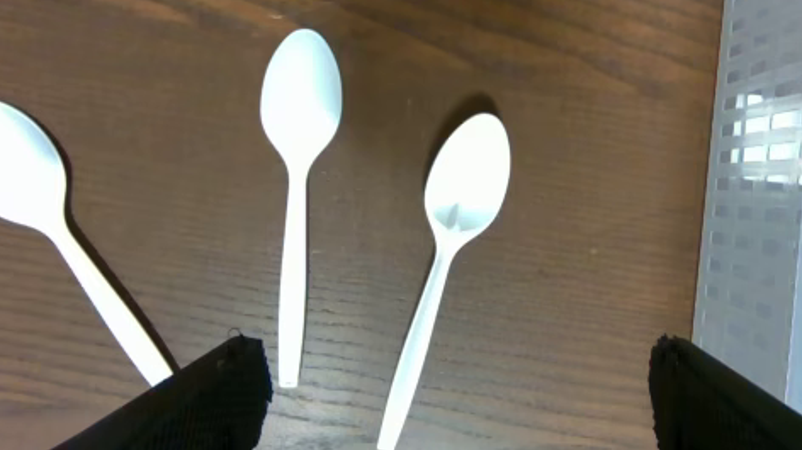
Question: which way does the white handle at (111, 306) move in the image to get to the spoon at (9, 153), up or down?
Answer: Up.

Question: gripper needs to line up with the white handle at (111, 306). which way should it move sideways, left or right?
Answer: Left.

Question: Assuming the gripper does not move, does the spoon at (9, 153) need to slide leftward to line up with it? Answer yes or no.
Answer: No.

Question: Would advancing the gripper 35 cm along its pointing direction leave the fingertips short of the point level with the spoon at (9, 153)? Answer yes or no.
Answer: No.

